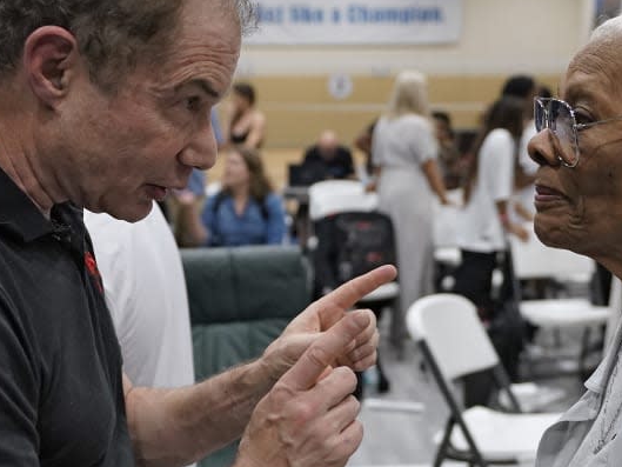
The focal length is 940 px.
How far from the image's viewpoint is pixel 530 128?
6246 mm

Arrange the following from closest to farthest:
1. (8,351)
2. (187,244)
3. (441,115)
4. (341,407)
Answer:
(8,351)
(341,407)
(187,244)
(441,115)

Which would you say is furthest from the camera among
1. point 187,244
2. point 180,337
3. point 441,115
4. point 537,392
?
point 441,115

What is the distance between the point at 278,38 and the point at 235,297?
6414mm

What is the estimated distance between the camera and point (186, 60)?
0.93 m

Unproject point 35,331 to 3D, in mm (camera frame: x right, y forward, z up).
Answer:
(-250, 872, -90)

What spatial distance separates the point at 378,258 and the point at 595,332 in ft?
6.80

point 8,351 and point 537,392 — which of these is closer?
point 8,351

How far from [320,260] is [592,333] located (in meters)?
2.25

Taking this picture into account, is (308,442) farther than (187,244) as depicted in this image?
No

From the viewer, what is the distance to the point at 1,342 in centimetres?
79

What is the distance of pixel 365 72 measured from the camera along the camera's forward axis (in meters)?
9.67

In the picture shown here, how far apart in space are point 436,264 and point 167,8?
6.59m

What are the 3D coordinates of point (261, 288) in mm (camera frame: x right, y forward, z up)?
(-193, 3740, -222)

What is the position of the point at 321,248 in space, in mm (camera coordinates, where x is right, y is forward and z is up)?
(74, 6231, -106)

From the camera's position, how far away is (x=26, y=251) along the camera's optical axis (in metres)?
0.92

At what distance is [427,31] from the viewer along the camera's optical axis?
32.3ft

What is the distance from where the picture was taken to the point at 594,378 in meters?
1.40

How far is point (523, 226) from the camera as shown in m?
5.96

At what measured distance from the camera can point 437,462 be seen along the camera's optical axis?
3.50 metres

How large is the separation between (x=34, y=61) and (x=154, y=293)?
36.5 inches

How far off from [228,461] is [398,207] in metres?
3.35
